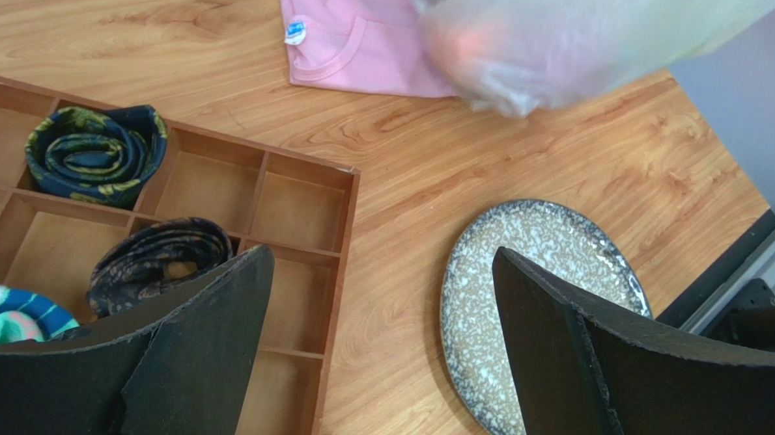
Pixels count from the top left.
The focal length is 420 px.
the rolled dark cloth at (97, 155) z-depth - 33.6 cm.
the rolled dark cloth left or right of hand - Left.
